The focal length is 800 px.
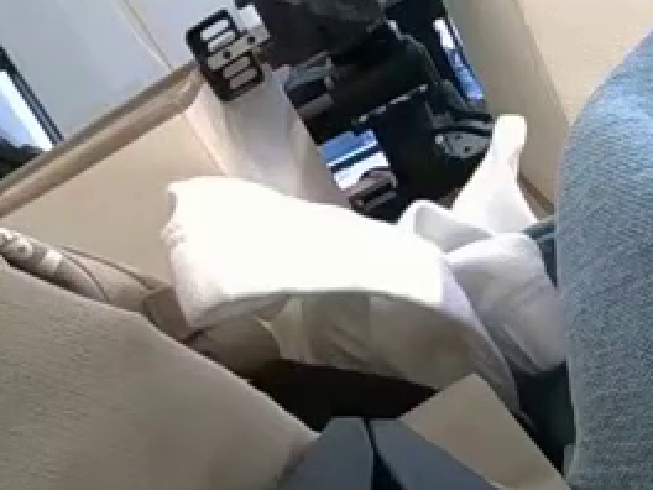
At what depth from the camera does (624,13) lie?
0.410 metres

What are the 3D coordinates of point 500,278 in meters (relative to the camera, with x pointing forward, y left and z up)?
(0.206, -0.044, -0.009)

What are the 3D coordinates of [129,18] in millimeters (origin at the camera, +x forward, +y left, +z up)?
(3323, 803, 915)

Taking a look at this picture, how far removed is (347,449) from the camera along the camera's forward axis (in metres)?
0.092

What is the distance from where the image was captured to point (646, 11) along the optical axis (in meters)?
0.409

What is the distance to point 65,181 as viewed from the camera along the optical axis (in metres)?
0.436

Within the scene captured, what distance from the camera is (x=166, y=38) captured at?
10.859 ft

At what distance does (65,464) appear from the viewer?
0.324 feet

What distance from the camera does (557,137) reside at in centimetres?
44.8

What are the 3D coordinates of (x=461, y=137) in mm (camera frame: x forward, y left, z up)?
(769, -126, 99)

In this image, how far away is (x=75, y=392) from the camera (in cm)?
10.3

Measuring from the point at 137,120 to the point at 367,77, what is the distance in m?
0.297

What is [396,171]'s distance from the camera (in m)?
0.752

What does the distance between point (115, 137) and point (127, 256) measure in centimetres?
6.8

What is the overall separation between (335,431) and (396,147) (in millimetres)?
659
